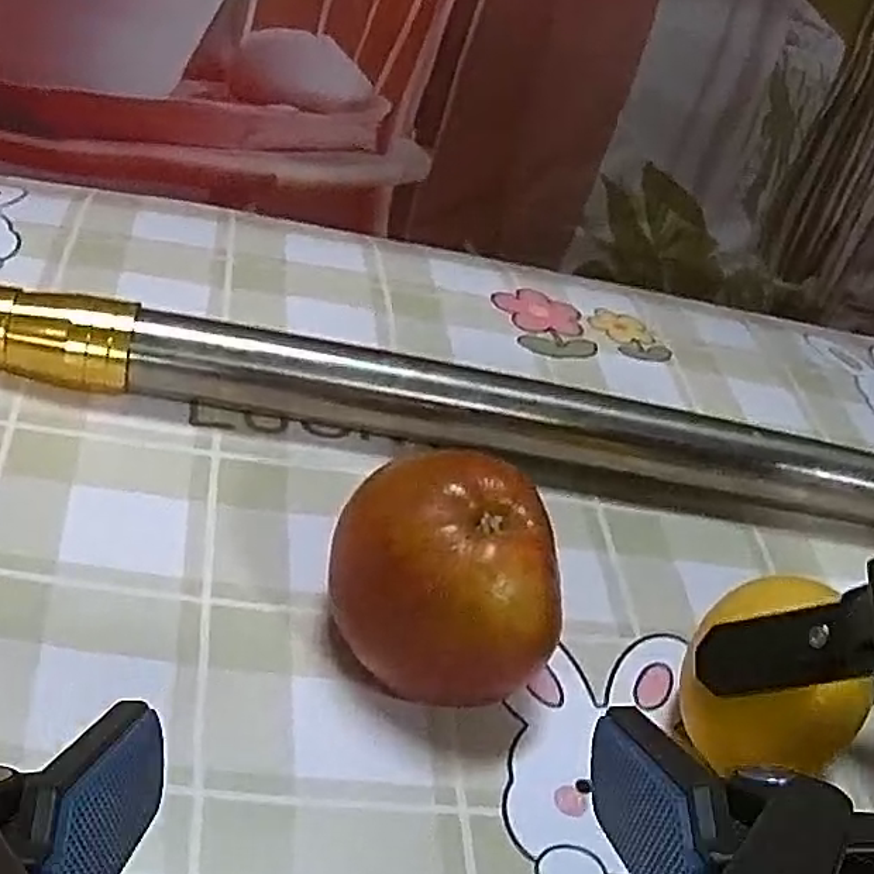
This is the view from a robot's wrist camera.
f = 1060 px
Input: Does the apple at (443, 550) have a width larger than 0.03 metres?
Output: yes
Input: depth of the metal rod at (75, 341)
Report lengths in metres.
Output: About 0.326 metres from the camera.
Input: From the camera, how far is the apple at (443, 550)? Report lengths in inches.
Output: 9.9 inches or so.
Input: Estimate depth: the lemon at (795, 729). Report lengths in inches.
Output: Roughly 10.0 inches.
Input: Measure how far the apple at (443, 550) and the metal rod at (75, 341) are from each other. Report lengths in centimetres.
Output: 14.8 centimetres
